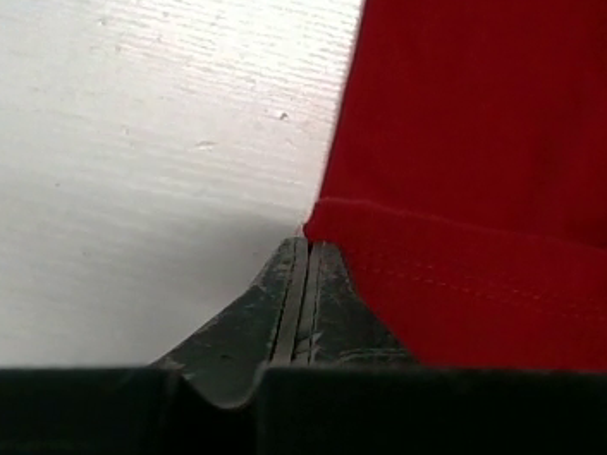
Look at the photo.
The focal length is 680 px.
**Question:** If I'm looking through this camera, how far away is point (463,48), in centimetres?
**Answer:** About 25.7 centimetres.

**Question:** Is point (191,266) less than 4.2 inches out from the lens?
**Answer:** No.

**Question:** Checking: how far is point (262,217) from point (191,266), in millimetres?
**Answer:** About 34 millimetres.

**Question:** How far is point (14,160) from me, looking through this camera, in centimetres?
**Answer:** About 25.3 centimetres.

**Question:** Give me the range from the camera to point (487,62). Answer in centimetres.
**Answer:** About 25.8 centimetres.

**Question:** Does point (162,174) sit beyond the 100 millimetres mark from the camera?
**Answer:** Yes.

